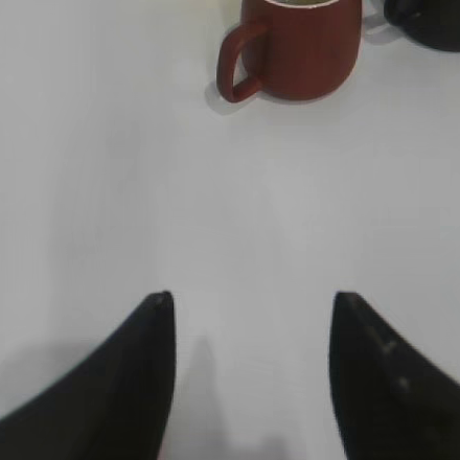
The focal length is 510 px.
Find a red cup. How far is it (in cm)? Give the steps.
Location: (296, 39)
Edges: (233, 30), (360, 30)
Size in the image = 360 - 233 = 127 px
Physical size ≈ 9.1 cm
Depth = focal length * physical size / size in the image = 510 * 9.1 / 127 = 36.5 cm
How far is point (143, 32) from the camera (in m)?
0.450
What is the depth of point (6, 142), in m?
0.379
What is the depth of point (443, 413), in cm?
7.1
